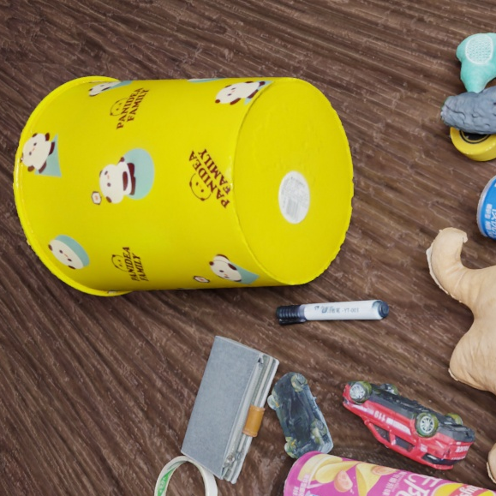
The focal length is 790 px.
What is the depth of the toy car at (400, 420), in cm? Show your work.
Endpoints: (342, 392), (469, 450)
Physical size ≈ 11.6 cm
Size in pixels = √((469 − 342)² + (450 − 392)²) = 140 px
Depth = focal length × physical size / size in pixels = 790 × 11.6 / 140 = 65.5 cm
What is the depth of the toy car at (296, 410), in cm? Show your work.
Endpoints: (288, 372), (317, 451)
Physical size ≈ 7.9 cm
Size in pixels = √((317 − 288)² + (451 − 372)²) = 84 px
Depth = focal length × physical size / size in pixels = 790 × 7.9 / 84 = 74.3 cm
